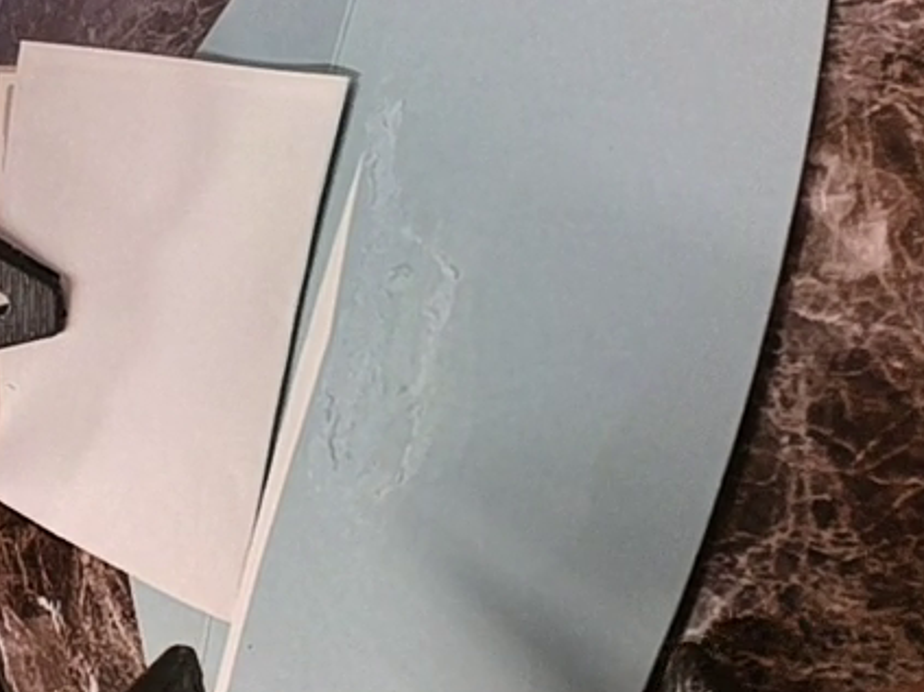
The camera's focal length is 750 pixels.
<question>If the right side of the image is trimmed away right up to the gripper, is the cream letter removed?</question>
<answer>no</answer>
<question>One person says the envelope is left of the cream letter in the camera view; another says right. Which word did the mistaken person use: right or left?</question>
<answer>left</answer>
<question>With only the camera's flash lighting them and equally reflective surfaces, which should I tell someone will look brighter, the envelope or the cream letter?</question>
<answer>the envelope</answer>
